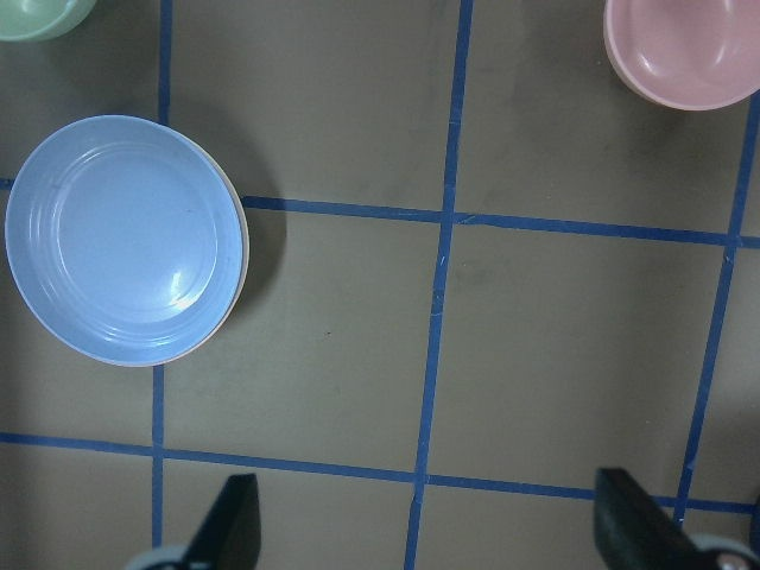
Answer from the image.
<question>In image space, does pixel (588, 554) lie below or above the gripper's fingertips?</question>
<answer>below</answer>
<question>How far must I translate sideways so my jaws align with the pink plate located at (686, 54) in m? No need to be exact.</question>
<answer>right 0.22 m</answer>
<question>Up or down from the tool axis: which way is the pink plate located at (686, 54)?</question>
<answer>up</answer>
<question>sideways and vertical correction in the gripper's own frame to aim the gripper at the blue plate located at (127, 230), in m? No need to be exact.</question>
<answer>left 0.23 m, up 0.07 m</answer>
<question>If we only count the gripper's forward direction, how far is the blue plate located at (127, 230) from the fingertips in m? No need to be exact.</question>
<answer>0.32 m</answer>
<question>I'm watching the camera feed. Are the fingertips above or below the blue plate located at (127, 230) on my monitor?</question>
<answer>below</answer>
